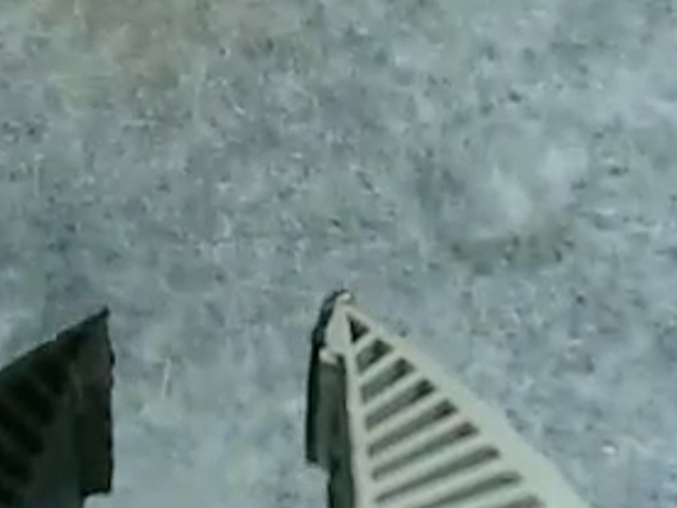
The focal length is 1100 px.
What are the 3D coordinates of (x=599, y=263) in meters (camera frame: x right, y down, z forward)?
(0.035, 0.001, 0.158)

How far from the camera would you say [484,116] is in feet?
0.522

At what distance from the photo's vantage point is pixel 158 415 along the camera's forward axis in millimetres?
158

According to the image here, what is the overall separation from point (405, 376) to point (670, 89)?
6.7 centimetres

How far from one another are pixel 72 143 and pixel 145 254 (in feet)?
0.066

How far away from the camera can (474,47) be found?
6.30 inches

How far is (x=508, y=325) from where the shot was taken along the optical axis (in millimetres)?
157

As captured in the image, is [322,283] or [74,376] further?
[322,283]

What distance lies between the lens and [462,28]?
16.0 centimetres

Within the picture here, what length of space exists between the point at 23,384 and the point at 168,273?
0.145ft

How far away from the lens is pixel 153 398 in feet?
0.518

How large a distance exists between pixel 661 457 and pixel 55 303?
3.34 inches

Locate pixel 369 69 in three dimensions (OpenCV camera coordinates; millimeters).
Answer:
(4, -26, 160)

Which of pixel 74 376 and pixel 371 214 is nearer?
pixel 74 376

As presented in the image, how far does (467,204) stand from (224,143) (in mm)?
35

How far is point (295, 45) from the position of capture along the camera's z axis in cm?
16.0

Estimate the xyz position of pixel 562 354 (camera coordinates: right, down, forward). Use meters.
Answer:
(0.030, 0.013, 0.157)

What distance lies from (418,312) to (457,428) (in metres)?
0.048

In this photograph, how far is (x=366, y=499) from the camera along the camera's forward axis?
0.101 metres

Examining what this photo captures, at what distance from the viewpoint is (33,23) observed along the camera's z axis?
0.529ft
